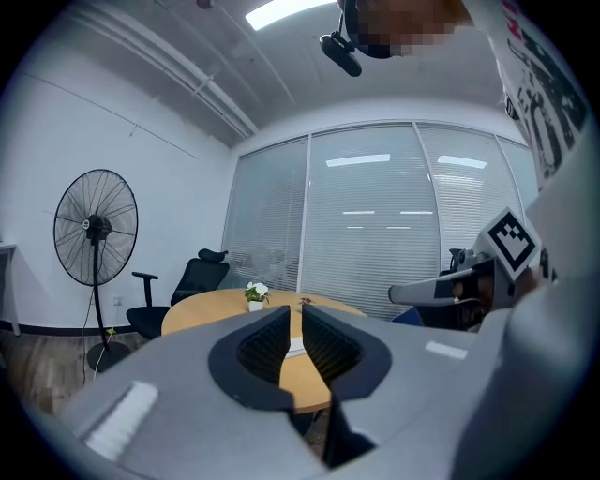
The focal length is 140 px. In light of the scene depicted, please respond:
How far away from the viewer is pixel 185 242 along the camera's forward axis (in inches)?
55.30

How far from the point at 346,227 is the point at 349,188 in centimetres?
35.0

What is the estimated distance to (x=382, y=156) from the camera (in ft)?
3.492

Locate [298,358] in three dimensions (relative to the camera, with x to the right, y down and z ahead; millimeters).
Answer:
(9, 353, 338)

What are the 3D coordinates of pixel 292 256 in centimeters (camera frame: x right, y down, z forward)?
(-3.2, 17.0, 128.4)

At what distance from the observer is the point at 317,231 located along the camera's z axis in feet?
3.997

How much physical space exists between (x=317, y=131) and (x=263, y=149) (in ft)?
2.440

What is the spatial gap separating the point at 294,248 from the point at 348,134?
131.2 cm

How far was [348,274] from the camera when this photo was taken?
1.056 metres

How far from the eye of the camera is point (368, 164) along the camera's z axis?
3.645ft

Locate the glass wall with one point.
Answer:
(361, 234)

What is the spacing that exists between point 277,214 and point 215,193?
41.70 inches

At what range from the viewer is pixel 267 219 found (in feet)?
4.812

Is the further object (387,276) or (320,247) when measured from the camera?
(320,247)

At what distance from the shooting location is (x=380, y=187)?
1.047 meters

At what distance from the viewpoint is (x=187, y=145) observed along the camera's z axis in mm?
1340

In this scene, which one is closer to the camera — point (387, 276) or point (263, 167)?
point (387, 276)

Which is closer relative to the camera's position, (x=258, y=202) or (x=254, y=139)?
(x=258, y=202)
